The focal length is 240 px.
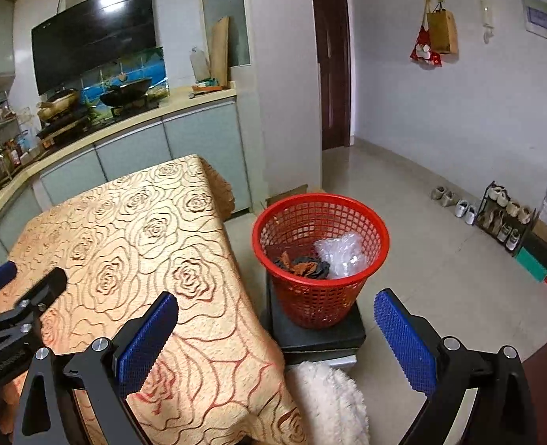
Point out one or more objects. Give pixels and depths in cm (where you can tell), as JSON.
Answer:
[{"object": "dark flat box", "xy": [318, 332], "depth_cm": 40.9}, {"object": "red mesh basket", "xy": [320, 259]}, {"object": "clear crumpled plastic bag", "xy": [341, 253]}]

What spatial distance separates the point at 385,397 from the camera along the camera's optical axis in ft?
2.054

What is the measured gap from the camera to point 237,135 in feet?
4.033

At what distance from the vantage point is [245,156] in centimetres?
130.9

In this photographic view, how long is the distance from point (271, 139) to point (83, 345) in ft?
3.325

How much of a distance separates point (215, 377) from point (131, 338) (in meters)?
0.166

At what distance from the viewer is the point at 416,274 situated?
104.0cm

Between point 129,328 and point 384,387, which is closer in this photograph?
point 129,328

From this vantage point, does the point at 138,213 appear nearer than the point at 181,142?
Yes

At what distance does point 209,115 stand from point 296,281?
107.2cm

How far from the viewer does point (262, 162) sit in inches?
44.44

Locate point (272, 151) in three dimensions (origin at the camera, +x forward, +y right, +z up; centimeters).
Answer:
(108.1, -0.6, 32.5)

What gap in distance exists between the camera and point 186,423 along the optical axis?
156mm

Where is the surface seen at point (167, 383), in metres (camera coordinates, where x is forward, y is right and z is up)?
(0.185, -0.106, -0.159)

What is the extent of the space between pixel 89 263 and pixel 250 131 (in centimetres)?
96.2

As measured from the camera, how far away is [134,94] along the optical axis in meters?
1.022

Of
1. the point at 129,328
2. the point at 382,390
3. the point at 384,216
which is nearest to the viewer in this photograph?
the point at 129,328

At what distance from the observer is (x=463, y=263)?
1.029 meters
